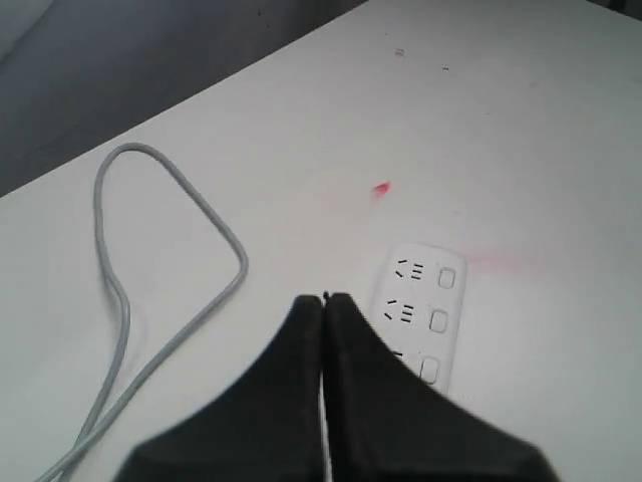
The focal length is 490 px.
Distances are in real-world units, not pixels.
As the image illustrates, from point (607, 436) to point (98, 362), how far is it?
410 millimetres

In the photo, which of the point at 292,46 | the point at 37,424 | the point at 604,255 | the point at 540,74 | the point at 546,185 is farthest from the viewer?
the point at 292,46

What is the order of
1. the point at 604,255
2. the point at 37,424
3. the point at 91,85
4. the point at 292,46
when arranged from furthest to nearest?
the point at 91,85
the point at 292,46
the point at 604,255
the point at 37,424

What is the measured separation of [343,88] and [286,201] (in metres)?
0.207

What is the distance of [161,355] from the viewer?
17.00 inches

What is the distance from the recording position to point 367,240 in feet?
1.630

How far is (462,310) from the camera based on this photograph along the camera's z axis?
17.27 inches

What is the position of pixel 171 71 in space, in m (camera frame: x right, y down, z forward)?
(-0.282, -0.280, 0.947)

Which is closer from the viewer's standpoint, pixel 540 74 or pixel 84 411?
pixel 84 411

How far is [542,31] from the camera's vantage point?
0.706 meters

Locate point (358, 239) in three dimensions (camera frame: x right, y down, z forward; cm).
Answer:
(4.0, 2.1, 49.9)

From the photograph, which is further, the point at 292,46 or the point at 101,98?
the point at 101,98

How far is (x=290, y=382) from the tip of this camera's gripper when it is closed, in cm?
4.4

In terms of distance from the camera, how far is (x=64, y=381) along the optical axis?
0.427 metres

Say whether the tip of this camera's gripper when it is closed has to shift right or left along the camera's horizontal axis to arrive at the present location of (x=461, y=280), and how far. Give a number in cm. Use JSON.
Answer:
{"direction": "right", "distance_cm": 12.1}

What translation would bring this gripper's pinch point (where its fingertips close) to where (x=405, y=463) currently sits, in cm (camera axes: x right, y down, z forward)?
(0.7, -0.6, -6.8)

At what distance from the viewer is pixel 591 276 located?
0.450 metres

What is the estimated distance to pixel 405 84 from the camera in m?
0.655

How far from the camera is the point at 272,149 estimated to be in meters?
0.595

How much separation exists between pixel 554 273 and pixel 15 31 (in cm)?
77.5

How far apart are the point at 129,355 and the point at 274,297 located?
0.443 ft

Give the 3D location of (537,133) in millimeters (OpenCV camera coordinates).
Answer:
(252, -99, 575)

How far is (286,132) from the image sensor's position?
61.3cm

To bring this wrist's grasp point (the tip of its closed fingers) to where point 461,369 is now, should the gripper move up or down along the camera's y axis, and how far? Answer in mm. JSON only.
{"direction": "down", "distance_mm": 91}

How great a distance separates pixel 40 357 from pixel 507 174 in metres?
0.492

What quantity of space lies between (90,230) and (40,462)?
23.1 centimetres

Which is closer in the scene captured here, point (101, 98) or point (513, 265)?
point (513, 265)
